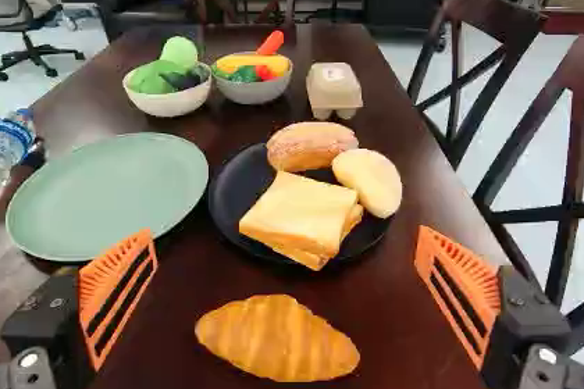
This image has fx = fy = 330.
1. To blur out the empty green plate near <106, 196> for privacy, which half of the image can stay sharp, right or left?
right
2. After the wrist spins the camera 180 degrees about its viewing axis, where does the empty green plate near <106, 196> appear, right or left?
right
